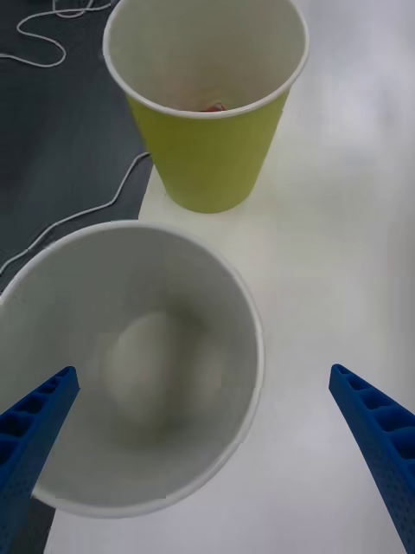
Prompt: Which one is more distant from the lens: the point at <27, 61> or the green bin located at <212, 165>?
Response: The point at <27, 61>.

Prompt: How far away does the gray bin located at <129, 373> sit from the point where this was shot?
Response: 42.5 centimetres.

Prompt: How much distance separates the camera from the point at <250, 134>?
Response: 34.8 centimetres.

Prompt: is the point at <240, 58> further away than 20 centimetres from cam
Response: Yes.

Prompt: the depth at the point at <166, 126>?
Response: 32.8 centimetres.

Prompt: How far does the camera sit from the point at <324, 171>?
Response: 55.8 centimetres.

